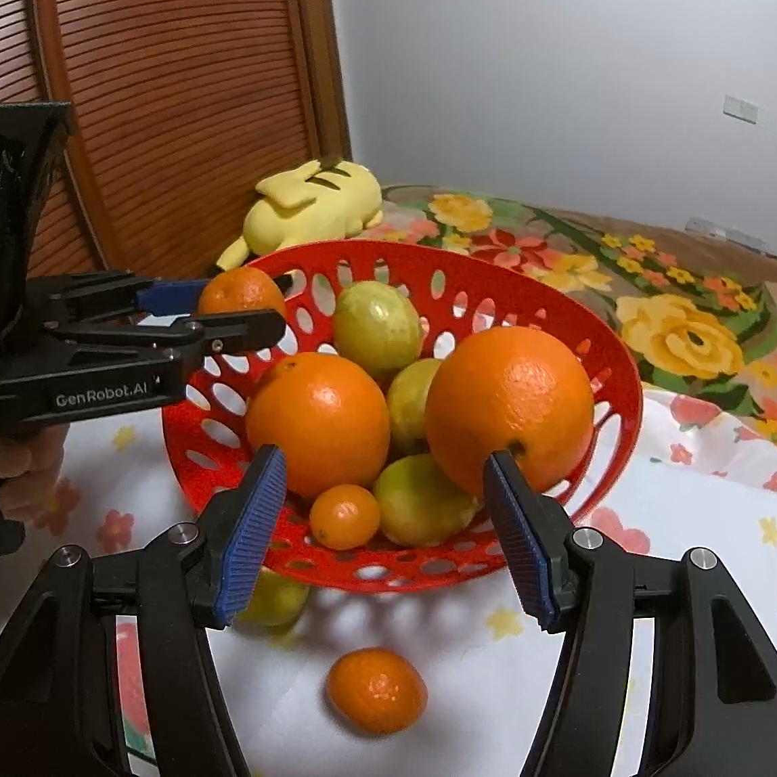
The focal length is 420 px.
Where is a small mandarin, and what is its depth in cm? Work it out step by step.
Position in the image: (343, 517)
Edge pixels: (308, 517), (380, 517)
Span in pixels = 380 - 308 = 72 px
Physical span: about 3.3 cm
Depth = focal length * physical span / span in pixels = 420 * 3.3 / 72 = 19.2 cm
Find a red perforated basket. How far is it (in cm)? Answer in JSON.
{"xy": [538, 304], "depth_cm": 25.1}
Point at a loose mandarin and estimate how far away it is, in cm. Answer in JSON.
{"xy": [377, 691], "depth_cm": 12.4}
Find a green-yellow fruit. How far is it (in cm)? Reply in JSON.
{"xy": [275, 602], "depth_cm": 16.4}
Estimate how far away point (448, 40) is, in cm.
155.6
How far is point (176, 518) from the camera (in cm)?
23.5
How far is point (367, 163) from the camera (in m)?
2.203
